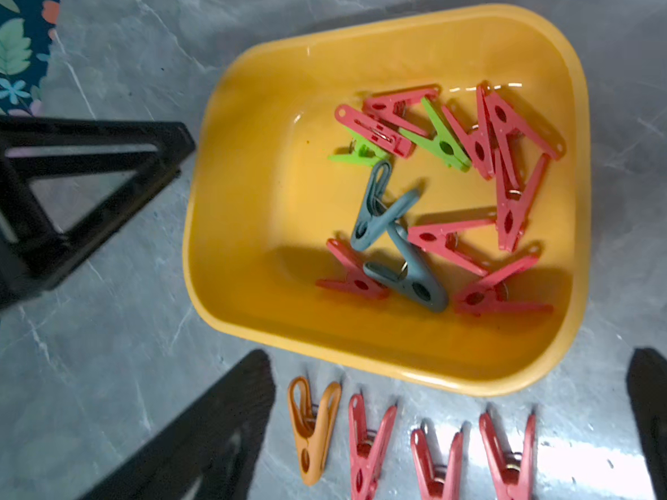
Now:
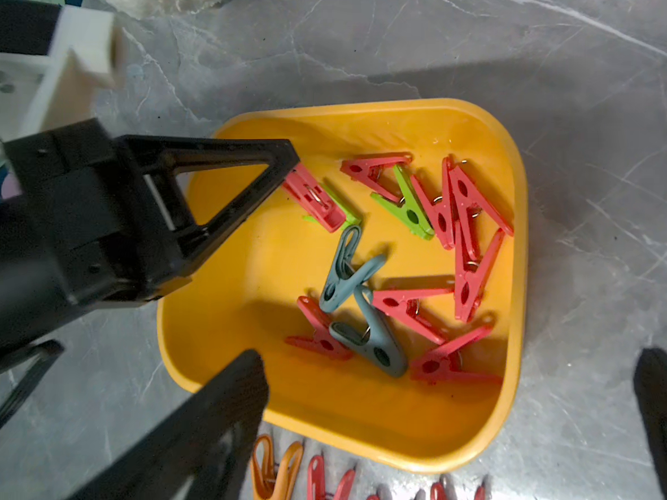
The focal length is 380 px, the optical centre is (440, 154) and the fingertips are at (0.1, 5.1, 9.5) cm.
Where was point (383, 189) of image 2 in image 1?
[411, 124]
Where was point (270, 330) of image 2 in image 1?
[299, 275]
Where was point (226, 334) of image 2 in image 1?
[254, 280]
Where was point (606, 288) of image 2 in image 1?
[662, 210]
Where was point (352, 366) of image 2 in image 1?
[390, 304]
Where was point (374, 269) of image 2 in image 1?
[408, 205]
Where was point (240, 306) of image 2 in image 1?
[264, 253]
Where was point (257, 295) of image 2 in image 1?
[282, 241]
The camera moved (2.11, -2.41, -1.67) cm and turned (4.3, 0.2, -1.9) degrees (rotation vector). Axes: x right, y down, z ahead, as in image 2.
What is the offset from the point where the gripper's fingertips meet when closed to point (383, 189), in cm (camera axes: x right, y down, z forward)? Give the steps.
Match in image 1: (411, 124)
Lens distortion: small, but non-square pixels can throw off triangulation
Depth by eye ≈ 26.9 cm
Right of the camera = (x − centre x) × depth ÷ focal length = (383 − 440) × 26.9 ÷ 380 = -4.0 cm
Down from the camera = (y − centre y) × depth ÷ focal length = (189 − 154) × 26.9 ÷ 380 = 2.5 cm
Offset = (right, down, depth) − fingertips = (-4.0, 2.5, 26.9) − (0.1, 5.1, 9.5) = (-4.1, -2.6, 17.4) cm
Would closing now pinch that exact spot? no
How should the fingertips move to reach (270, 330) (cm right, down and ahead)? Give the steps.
Match in image 1: (299, 275)
Lens distortion: small, but non-square pixels can throw off triangulation
Depth by eye ≈ 28.3 cm
Right of the camera ≈ -12.7 cm
Down from the camera ≈ 12.3 cm
Offset = (right, down, depth) − fingertips = (-12.7, 12.3, 28.3) − (0.1, 5.1, 9.5) = (-12.8, 7.2, 18.8) cm
Would closing now pinch that exact spot? no
